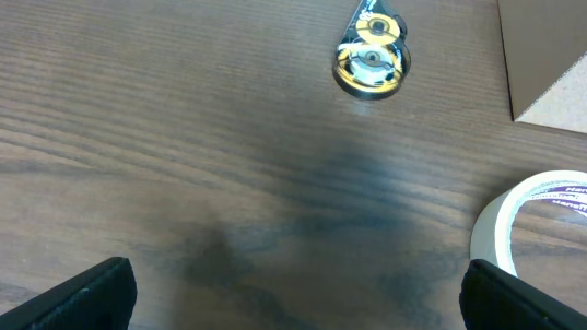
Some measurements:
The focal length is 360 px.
Q: Straight-line distance, gripper fingertips to the white tape roll? No need to be exact.
A: 6 inches
